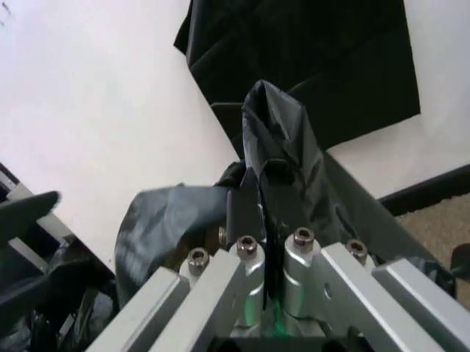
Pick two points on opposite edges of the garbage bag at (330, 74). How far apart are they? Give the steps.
True span ≈ 35.5 cm
Edge pixels: (192, 74), (415, 74)
Apparent span = 415 − 192 = 223 px
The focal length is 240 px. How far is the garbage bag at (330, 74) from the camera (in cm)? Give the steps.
Distance from the camera = focal length × true span ÷ apparent span = 240 × 35.5 ÷ 223 = 38.2 cm
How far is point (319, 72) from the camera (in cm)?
39.6
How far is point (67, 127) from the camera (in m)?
0.560
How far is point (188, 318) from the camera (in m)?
0.062
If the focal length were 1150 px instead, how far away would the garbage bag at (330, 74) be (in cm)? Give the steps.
Distance from the camera = focal length × true span ÷ apparent span = 1150 × 35.5 ÷ 223 = 183.1 cm
